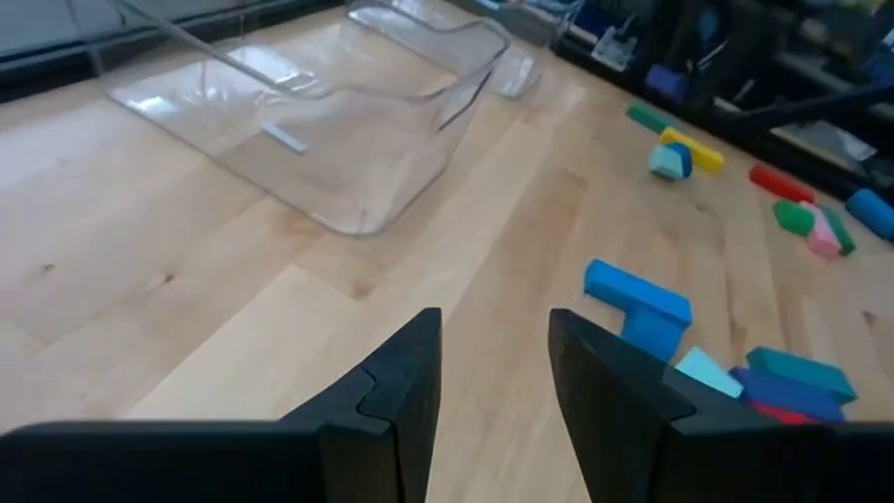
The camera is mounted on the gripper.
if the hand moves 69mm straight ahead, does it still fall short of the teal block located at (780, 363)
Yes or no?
Yes
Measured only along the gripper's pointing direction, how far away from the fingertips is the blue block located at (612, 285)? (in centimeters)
19.0
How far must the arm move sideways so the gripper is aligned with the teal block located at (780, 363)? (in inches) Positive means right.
8.5
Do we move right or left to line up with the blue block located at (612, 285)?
right
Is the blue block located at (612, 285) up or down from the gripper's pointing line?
down
